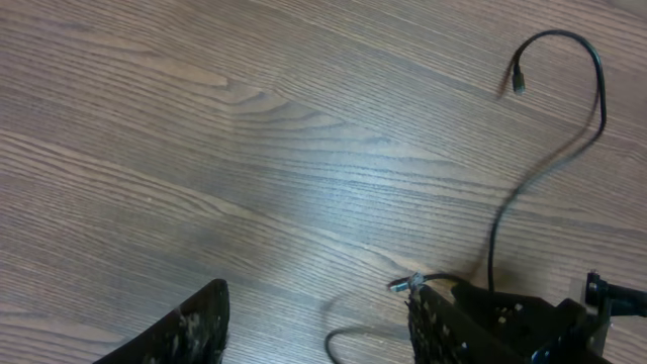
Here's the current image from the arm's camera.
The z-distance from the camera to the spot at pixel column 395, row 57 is 0.371 m.
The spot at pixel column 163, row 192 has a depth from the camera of 0.338 m.
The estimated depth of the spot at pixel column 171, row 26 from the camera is 0.343 m.
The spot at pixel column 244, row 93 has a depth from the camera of 0.350 m.
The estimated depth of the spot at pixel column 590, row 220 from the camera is 0.396 m.
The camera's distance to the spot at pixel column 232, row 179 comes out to 0.347 m.
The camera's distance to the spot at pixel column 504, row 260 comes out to 0.382 m.
